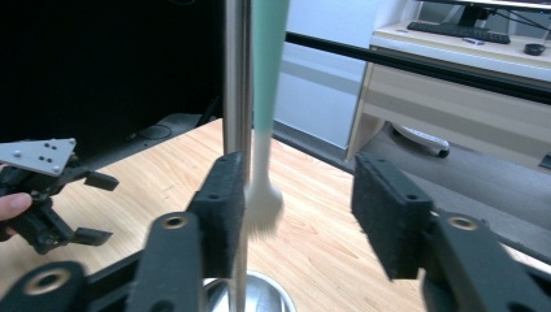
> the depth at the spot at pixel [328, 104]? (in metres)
1.634 m.
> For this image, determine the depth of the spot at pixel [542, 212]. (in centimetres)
142.6 cm.
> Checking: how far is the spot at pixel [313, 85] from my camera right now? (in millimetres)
1637 mm.
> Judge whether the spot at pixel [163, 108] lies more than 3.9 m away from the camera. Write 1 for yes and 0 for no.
0
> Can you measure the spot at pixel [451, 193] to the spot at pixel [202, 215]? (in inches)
68.1 in.
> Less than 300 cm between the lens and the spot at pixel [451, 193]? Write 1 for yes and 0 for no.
1
